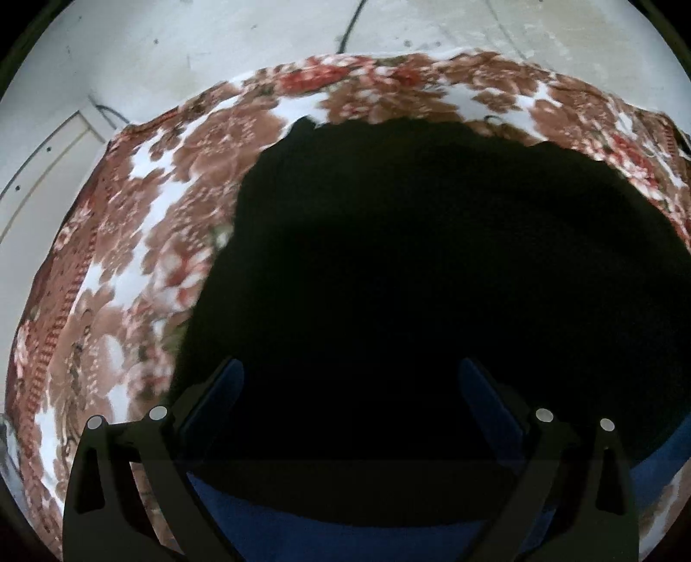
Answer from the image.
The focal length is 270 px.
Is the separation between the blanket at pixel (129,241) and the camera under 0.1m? No.
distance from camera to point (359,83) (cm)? 35.2cm, roughly.
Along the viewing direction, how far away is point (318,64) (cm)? Roughly 38.7cm.
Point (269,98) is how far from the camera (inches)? It's about 14.2in away.
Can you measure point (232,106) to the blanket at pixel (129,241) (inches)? ~12.0in
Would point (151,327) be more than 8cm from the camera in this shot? Yes.
